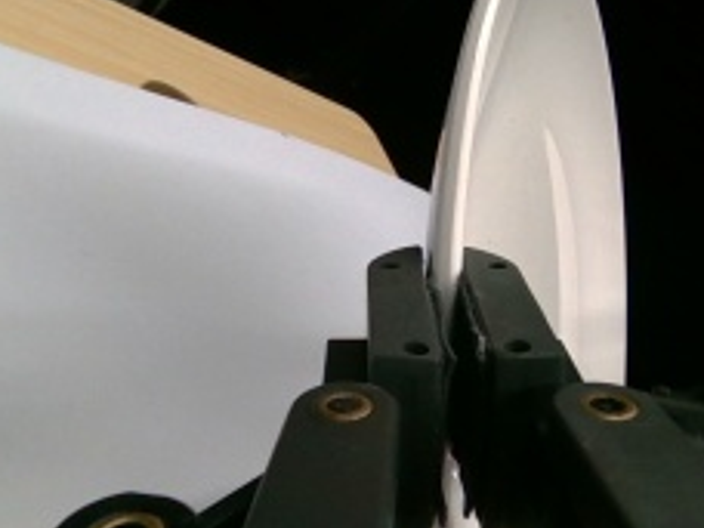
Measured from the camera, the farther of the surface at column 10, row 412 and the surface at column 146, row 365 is the surface at column 146, row 365.
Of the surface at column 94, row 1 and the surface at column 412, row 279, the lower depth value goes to the surface at column 412, row 279.
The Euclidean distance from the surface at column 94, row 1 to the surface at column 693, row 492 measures 41.7 cm.
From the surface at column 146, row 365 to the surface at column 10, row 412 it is 5.3 cm.
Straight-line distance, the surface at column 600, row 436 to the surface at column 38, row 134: 26.1 cm.
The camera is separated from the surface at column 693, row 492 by 5.8 cm.
